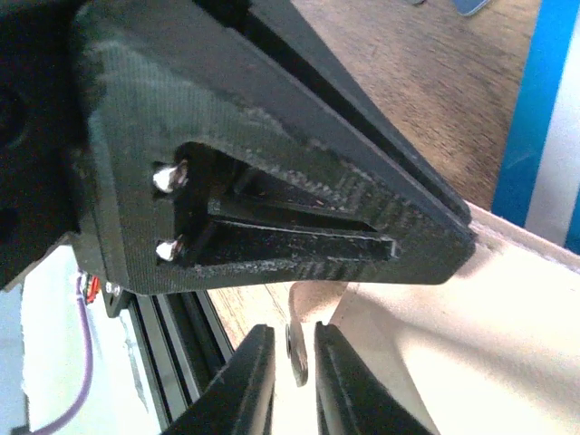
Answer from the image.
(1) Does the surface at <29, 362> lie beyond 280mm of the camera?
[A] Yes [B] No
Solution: A
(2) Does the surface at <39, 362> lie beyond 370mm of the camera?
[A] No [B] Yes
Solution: B
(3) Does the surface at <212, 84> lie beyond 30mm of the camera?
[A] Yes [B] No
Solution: A
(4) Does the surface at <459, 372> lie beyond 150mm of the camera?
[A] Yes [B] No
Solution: B
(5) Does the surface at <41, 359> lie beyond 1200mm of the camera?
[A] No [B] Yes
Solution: A
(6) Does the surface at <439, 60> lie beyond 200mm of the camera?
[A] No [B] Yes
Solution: A
